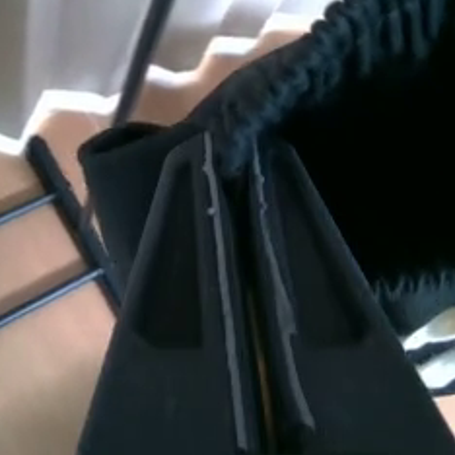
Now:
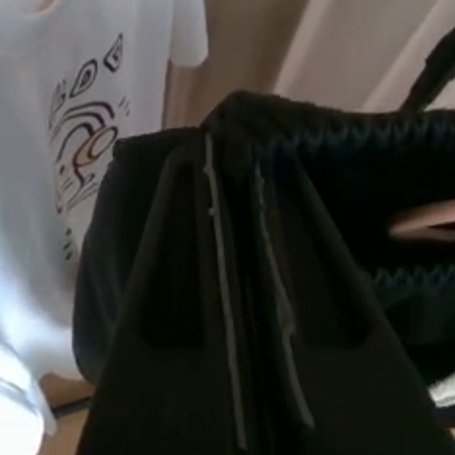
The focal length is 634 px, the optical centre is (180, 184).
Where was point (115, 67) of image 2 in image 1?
out of view
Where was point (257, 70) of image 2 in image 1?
out of view
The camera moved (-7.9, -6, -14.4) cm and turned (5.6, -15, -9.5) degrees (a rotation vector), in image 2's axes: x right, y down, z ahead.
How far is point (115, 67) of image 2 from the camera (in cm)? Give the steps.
Match in image 1: out of view, so can't triangulate
Depth by eye ≈ 54.3 cm
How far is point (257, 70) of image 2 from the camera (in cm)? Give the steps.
Match in image 1: out of view, so can't triangulate
Depth by eye ≈ 96.9 cm
